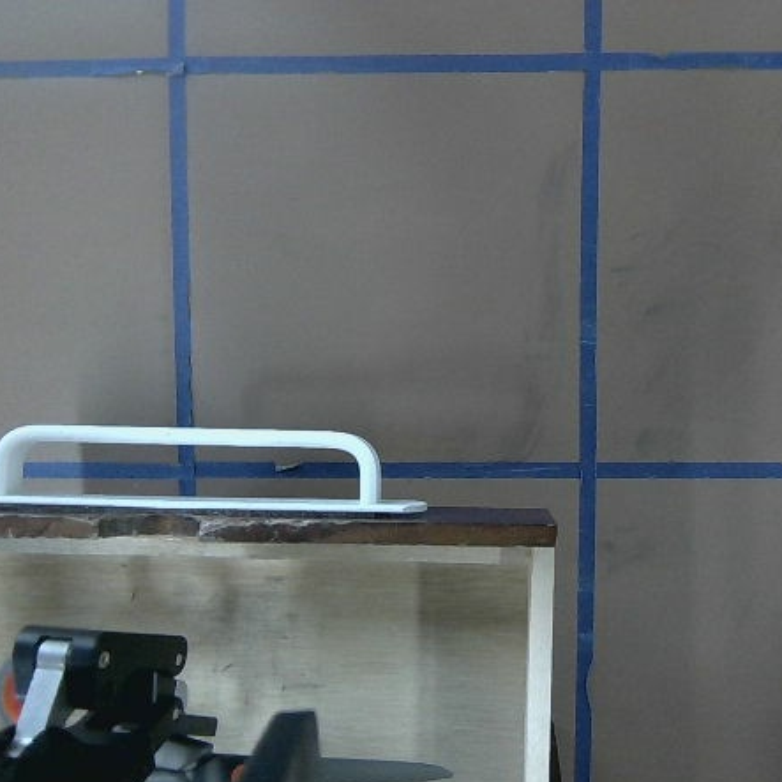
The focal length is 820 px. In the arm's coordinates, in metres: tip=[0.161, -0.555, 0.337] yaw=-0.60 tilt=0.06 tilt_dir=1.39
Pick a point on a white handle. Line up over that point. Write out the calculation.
White handle: at (9, 454)
Spot straight below the gripper: (543, 554)
Error right in the image ≈ -0.230 m
Error up in the image ≈ 0.042 m
Image right, in the arm's axes = (cos(yaw), sin(yaw)) = (cos(-0.60), sin(-0.60)) = (0.825, -0.565)
Image up, in the arm's axes = (-sin(yaw), cos(yaw)) = (0.565, 0.825)
Move = error right × image right + error up × image up = -0.230 × (0.825, -0.565) + 0.042 × (0.565, 0.825) = (-0.166, 0.165) m
Goal = tip + move = (0.161, -0.555) + (-0.166, 0.165) = (-0.005, -0.390) m
Distance to move = √((-0.166)² + 0.165²) = 0.234 m
Already lined up (within 0.02 m)? 0.234 ≥ 0.02, so no
